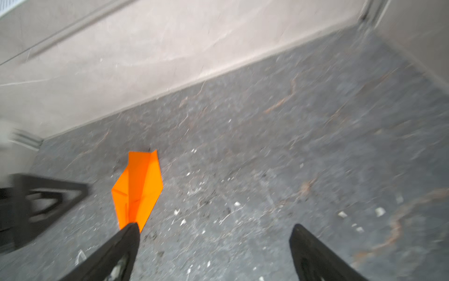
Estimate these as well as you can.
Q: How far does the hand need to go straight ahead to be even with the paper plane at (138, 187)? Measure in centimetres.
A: 21.4 cm.
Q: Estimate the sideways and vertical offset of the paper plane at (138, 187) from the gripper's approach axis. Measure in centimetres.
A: 17.1 cm left, 16.2 cm down.
